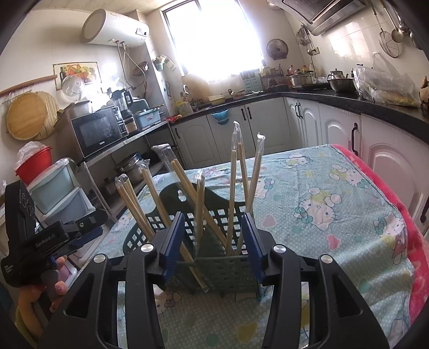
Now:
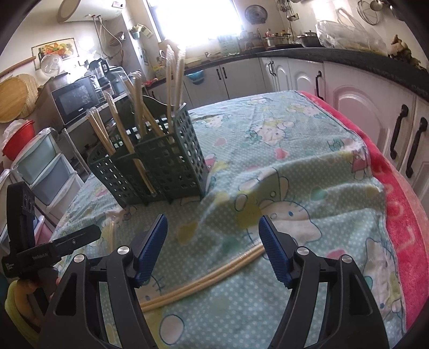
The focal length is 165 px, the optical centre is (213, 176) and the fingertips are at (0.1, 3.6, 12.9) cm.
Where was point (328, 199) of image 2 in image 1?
[371, 291]
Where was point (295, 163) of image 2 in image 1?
[350, 260]
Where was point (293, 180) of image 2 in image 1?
[346, 276]
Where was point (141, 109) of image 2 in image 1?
[201, 212]
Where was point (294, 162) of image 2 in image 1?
[348, 257]
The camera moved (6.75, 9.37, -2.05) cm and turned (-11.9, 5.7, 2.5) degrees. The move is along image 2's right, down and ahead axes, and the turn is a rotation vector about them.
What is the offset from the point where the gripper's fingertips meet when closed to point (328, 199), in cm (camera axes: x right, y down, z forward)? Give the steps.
Same point in image 1: (371, 291)
Lens distortion: too large to triangulate
Depth ≈ 16.7 cm
Right of the camera ≈ 14.2 cm
Down from the camera ≈ 2.8 cm
Offset = (right, down, depth) − fingertips = (14.2, 2.8, 16.7) − (0.1, 3.6, 12.9) = (14.1, -0.8, 3.8) cm
Would closing now pinch that exact spot? no
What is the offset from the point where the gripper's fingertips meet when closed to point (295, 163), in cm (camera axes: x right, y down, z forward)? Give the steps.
Same point in image 1: (350, 260)
Lens distortion: too large to triangulate
Depth ≈ 20.7 cm
Right of the camera ≈ 11.3 cm
Down from the camera ≈ -1.9 cm
Offset = (right, down, depth) − fingertips = (11.3, -1.9, 20.7) − (0.1, 3.6, 12.9) = (11.2, -5.5, 7.8) cm
Would closing now pinch that exact spot? no
